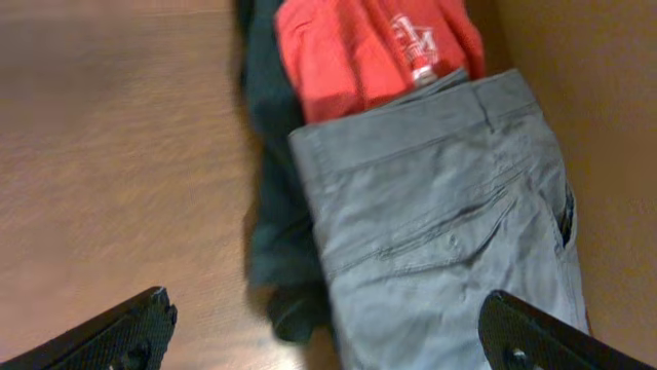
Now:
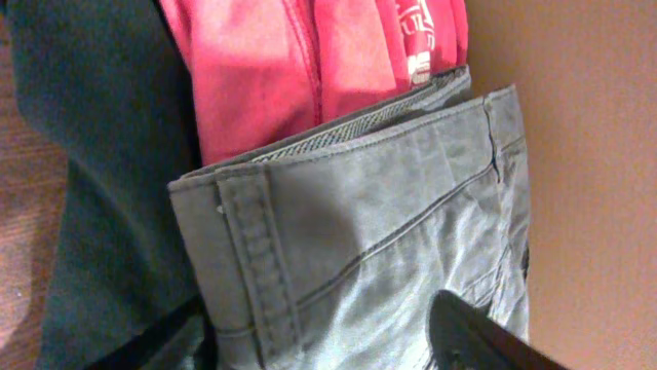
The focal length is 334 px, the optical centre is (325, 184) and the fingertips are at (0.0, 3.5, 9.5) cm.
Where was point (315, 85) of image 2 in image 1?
[359, 97]
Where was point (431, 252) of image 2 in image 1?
[421, 165]
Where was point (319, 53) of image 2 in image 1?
[358, 82]
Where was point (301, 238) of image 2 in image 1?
[341, 148]
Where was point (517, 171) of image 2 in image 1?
[526, 127]
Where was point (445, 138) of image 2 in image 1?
[435, 109]
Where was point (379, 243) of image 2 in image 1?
[383, 157]
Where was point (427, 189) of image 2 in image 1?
[420, 135]
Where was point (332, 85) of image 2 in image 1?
[366, 95]
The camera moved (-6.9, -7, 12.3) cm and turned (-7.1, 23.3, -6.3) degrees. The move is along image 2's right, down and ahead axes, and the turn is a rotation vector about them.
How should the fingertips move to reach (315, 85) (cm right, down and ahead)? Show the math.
Same point in image 1: (359, 97)
Lens distortion: small
Without the rotation = (359, 97) rotated by (7.1, -23.3, 6.3) degrees = (231, 43)
Shift in x = 231 - 315 = -84 px
Pixels from centre = 231 - 325 = -94 px
Depth = (focal length * move right - pixels from centre * move ahead) / shift = (334 * (-6.9) - (-94) * 12.3) / (-84) = (-2304.6 - (-1156.2)) / (-84) = -1148.4 / (-84) = 13.7 cm
Right of the camera = (x - centre x) * depth / focal length = (315 - 325) * 13.7 / 334 = -0.4 cm
Down from the camera = (y - centre y) * depth / focal length = (85 - 184) * 13.7 / 334 = -4.1 cm
From the fingertips = (right, down, depth) - fingertips = (-0.4, -4.1, 13.7) - (0.0, 3.5, 9.5) = (-0.4, -7.6, 4.2) cm
Between the fingers? no
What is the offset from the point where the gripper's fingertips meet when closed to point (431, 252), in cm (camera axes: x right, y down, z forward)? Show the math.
Same point in image 1: (421, 165)
Lens distortion: small
Without the rotation = (421, 165) rotated by (7.1, -23.3, 6.3) degrees = (287, 127)
Shift in x = 287 - 431 = -144 px
Pixels from centre = 287 - 325 = -38 px
Depth = (focal length * move right - pixels from centre * move ahead) / shift = (334 * (-6.9) - (-38) * 12.3) / (-144) = (-2304.6 - (-467.4)) / (-144) = -1837.2 / (-144) = 12.8 cm
Right of the camera = (x - centre x) * depth / focal length = (431 - 325) * 12.8 / 334 = 4.1 cm
Down from the camera = (y - centre y) * depth / focal length = (252 - 184) * 12.8 / 334 = 2.6 cm
From the fingertips = (right, down, depth) - fingertips = (4.1, 2.6, 12.8) - (0.0, 3.5, 9.5) = (4.1, -0.9, 3.3) cm
Between the fingers? no
